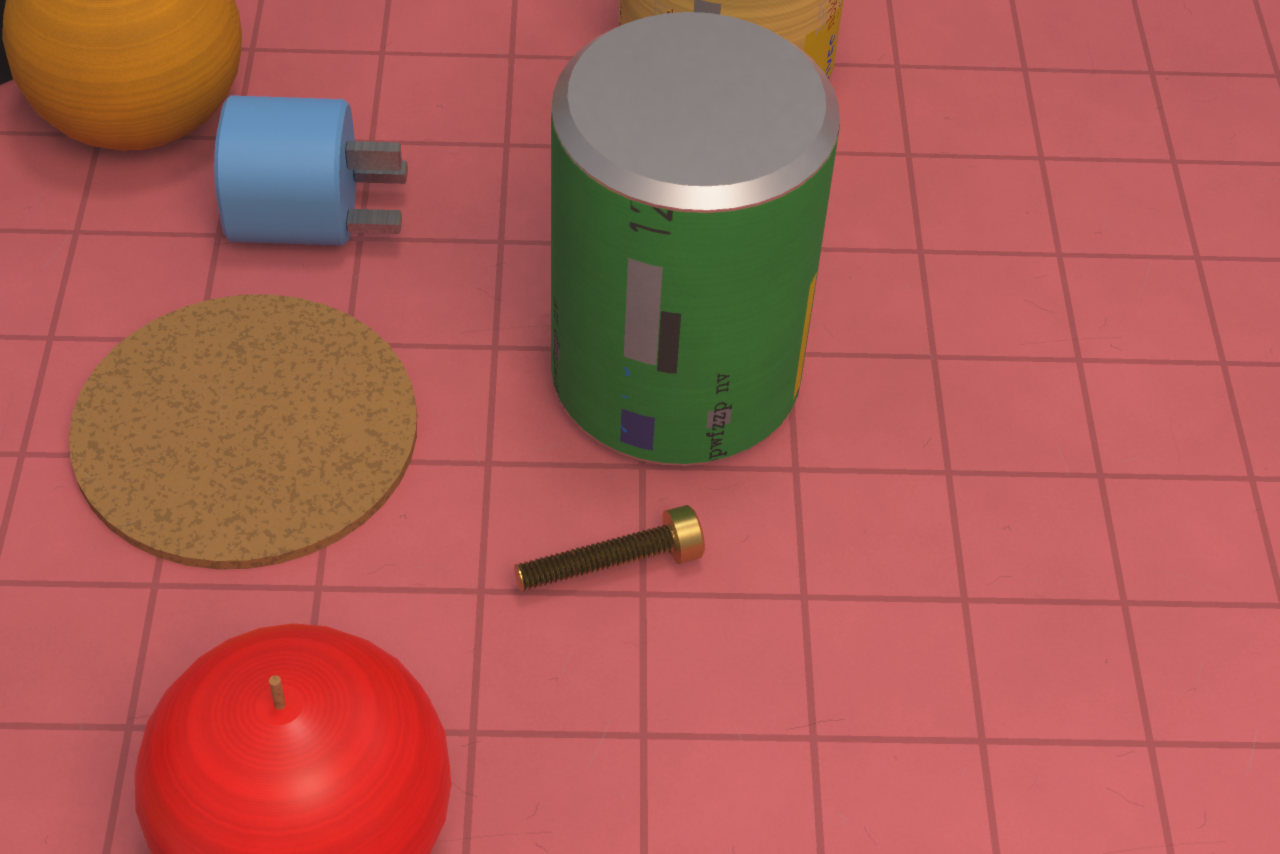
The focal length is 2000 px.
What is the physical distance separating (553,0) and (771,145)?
227mm

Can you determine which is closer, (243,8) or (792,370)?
(792,370)

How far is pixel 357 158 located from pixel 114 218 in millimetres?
84

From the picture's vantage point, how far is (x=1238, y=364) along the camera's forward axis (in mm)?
605

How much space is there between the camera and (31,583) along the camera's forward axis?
539 mm

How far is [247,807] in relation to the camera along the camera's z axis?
0.432 metres

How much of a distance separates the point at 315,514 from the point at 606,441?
8.4 cm

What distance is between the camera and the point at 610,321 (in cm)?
52.9

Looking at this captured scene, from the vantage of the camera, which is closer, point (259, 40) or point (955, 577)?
point (955, 577)

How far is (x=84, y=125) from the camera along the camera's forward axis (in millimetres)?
613

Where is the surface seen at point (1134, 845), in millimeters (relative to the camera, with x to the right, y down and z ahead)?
(124, 105, 502)

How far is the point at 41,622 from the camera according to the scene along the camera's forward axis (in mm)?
532

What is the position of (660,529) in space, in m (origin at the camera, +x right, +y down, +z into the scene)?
(0.006, 0.028, 0.546)

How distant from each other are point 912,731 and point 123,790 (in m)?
0.202

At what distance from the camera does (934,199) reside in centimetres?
64.5

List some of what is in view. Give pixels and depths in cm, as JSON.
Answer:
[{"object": "coaster", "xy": [243, 431], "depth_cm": 57.0}, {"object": "plug", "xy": [298, 172], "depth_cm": 59.1}]

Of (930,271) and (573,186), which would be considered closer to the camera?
(573,186)

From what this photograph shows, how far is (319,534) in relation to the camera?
54.8cm
